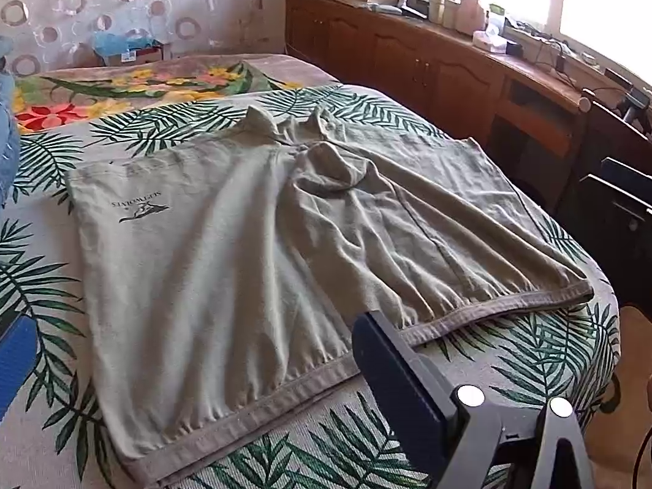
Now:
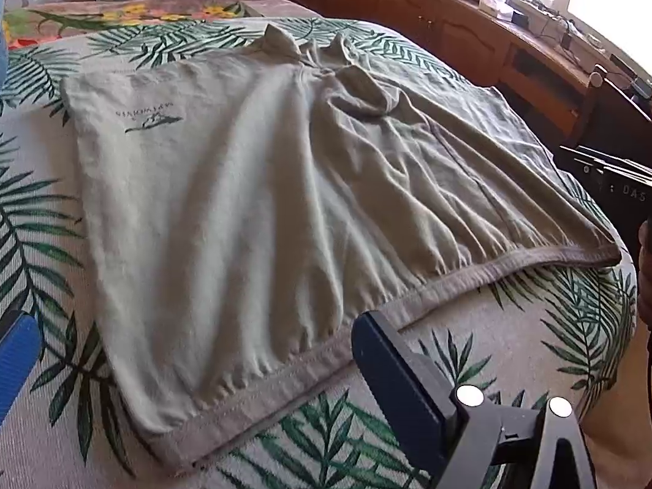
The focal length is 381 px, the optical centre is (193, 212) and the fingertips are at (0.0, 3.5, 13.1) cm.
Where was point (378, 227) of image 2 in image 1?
[327, 296]
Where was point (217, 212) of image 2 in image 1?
[189, 290]
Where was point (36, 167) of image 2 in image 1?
[47, 252]
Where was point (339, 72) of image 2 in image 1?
[311, 149]
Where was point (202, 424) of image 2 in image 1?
[165, 453]
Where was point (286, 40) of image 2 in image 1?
[265, 120]
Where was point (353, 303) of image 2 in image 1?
[296, 363]
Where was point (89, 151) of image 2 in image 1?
[89, 240]
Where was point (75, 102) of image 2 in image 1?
[78, 194]
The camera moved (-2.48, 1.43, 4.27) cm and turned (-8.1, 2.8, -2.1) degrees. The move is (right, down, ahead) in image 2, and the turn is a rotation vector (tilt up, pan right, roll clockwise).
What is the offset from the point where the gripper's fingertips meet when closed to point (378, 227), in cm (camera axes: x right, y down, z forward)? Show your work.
Match in image 1: (327, 296)
Lens distortion: too large to triangulate
Depth by eye ≈ 17.1 cm
Right of the camera ≈ 9.1 cm
Down from the camera ≈ 0.7 cm
From the fingertips = (right, down, depth) − fingertips = (9.1, 0.7, 17.1) − (0.0, 3.5, 13.1) = (9.1, -2.8, 4.0) cm
If I closed now, would that point be between the fingertips? no
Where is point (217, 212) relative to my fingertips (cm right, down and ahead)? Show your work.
Match in image 1: (189, 290)
Lens distortion: small
With the camera's turn undone = (189, 290) rotated by (8.1, -2.8, 2.1) degrees = (169, 235)
Shift in x = 169 − 217 = -48 px
Pixels from centre = 169 − 193 = -24 px
Depth = (focal length × move right − pixels from centre × move ahead) ÷ shift = (381 × (-2.48) − (-24) × 4.27) ÷ (-48) = (-944.88 − (-102.48)) ÷ (-48) = -842.4 ÷ (-48) = 17.6 cm
Right of the camera = (x − centre x) × depth ÷ focal length = (217 − 193) × 17.6 ÷ 381 = 1.1 cm
Down from the camera = (y − centre y) × depth ÷ focal length = (212 − 212) × 17.6 ÷ 381 = 0.0 cm
From the fingertips = (right, down, depth) − fingertips = (1.1, 0.0, 17.6) − (0.0, 3.5, 13.1) = (1.1, -3.5, 4.5) cm
If I closed now, would that point be between the fingertips? no
